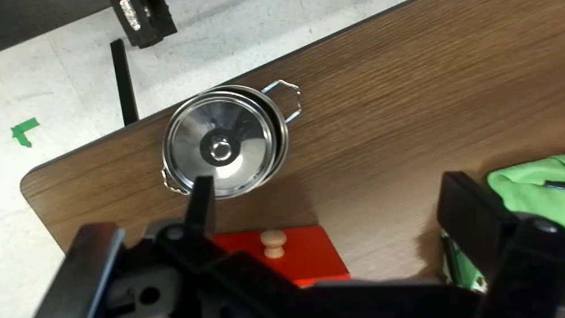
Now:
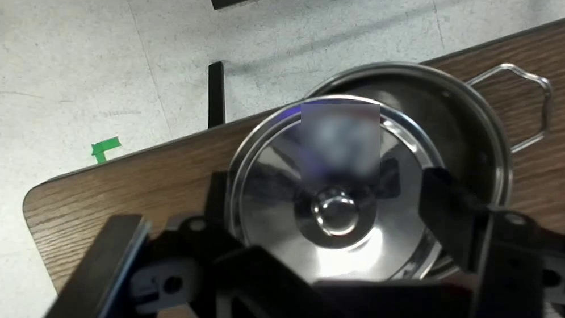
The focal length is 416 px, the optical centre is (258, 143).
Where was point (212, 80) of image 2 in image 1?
[115, 57]
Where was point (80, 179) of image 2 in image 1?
[52, 167]
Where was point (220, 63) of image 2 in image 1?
[120, 41]
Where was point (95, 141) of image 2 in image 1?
[13, 124]
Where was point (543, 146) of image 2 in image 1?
[301, 112]
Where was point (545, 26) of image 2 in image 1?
[293, 54]
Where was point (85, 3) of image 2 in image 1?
out of view
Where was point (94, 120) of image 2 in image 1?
[8, 105]
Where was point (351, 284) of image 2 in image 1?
on the gripper
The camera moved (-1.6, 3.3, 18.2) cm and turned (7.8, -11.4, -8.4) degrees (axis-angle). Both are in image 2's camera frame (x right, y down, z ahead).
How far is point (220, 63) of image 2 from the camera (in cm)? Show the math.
In image 1: (120, 41)
Lens distortion: small
Without the rotation = (120, 41) rotated by (-7.8, 11.4, 8.4) degrees = (220, 90)
Parallax in y = 90 - 63 = 27 px
Pixels from centre = 90 - 143 = -53 px
Depth = (focal length · move down - pixels from centre · move ahead) / parallax = (416 · 3.3 - (-53) · 18.2) / 27 = (1372.8 - (-964.6)) / 27 = 2337.4 / 27 = 86.6 cm
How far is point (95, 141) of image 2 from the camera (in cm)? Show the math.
In image 1: (13, 124)
Lens distortion: small
Without the rotation = (13, 124) rotated by (-7.8, 11.4, 8.4) degrees = (115, 153)
Parallax in x = 115 - 95 = 20 px
Pixels from centre = 115 - 258 = -143 px
Depth = (focal length · move right - pixels from centre · move ahead) / parallax = (416 · (-1.6) - (-143) · 18.2) / 20 = (-665.6 - (-2602.6)) / 20 = 1937 / 20 = 96.8 cm
